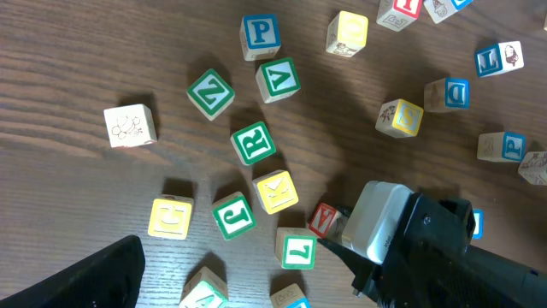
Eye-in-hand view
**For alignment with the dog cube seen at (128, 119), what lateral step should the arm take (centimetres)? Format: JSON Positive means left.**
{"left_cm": 11.5}

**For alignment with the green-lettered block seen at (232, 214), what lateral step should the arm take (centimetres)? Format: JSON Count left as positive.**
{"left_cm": 3.5}

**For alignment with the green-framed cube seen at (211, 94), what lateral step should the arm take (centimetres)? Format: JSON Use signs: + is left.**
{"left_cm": 5.3}

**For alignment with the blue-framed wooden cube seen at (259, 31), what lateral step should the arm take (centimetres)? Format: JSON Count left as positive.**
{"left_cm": 1.4}

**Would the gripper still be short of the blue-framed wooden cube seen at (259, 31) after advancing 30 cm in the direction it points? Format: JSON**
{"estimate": false}

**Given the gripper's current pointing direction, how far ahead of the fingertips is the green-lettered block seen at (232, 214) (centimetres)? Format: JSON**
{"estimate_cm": 11.8}

